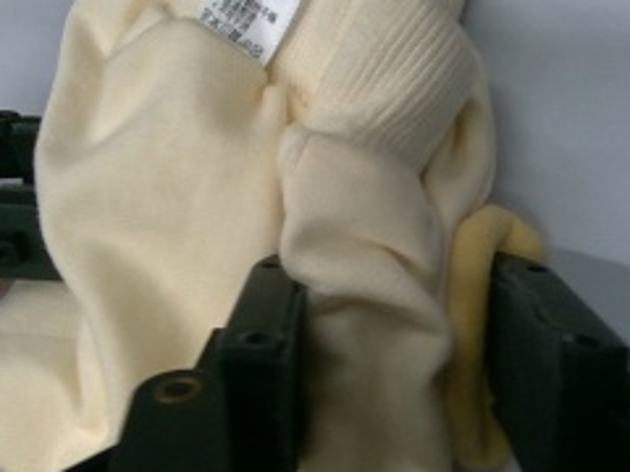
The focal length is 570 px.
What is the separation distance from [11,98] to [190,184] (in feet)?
0.760

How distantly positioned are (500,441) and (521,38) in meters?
0.088

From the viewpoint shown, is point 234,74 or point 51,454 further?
point 51,454

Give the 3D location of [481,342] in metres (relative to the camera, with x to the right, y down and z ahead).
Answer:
(0.027, 0.017, 0.090)

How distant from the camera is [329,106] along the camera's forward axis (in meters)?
0.093

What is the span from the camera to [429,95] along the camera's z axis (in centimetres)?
8.9

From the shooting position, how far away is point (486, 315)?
91 millimetres

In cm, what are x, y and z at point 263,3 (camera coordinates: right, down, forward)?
(-0.9, -4.0, 10.0)

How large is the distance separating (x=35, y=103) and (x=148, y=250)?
0.653 feet

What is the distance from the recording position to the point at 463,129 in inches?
3.77

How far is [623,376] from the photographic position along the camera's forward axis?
0.065 meters

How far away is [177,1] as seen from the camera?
11.2 centimetres

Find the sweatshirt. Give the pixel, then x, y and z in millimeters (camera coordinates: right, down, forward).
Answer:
(363, 295), at (7, 8, 80)

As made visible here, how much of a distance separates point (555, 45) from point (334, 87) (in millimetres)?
58

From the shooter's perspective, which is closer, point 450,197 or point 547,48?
point 450,197

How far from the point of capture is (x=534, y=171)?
0.114m

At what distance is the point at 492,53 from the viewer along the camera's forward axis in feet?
0.424

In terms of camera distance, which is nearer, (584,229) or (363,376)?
(363,376)
